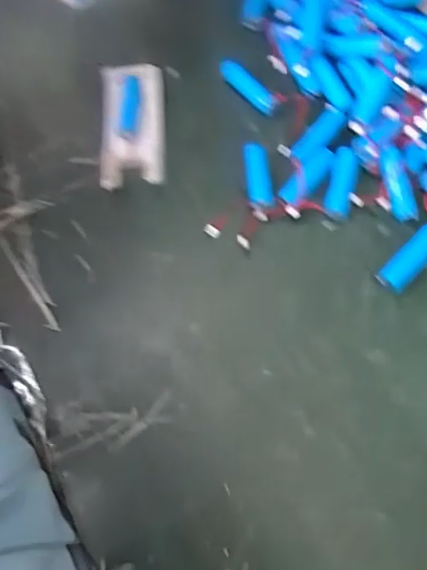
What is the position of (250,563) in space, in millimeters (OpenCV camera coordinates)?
(21, 158, 296)

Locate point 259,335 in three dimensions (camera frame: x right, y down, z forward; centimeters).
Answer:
(3.2, 3.4, 35.4)

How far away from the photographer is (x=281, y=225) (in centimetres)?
38.2

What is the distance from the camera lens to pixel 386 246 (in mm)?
360

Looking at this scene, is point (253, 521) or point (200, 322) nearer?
point (253, 521)

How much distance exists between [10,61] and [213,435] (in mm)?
361

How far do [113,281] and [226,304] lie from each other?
0.080m

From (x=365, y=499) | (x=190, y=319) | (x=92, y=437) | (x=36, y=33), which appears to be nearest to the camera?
(x=365, y=499)

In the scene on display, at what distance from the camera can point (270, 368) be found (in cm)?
34.2

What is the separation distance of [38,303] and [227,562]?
0.207 metres

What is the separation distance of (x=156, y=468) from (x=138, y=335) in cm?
9.0

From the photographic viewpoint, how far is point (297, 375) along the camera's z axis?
33.5 cm

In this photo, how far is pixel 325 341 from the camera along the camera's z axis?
34.0 cm

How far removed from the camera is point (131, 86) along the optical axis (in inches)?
17.33

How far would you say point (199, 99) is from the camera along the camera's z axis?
1.436 ft

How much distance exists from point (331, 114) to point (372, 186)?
0.211 ft

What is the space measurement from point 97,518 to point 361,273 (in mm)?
221

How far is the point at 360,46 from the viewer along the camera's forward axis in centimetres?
40.2

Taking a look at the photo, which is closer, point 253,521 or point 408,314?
point 253,521

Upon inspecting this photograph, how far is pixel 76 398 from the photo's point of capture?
1.147 ft

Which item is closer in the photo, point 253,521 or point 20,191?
point 253,521

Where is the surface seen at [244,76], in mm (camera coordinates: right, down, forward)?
(26, -155, 425)

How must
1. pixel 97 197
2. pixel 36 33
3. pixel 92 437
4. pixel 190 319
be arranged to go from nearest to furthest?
pixel 92 437 < pixel 190 319 < pixel 97 197 < pixel 36 33
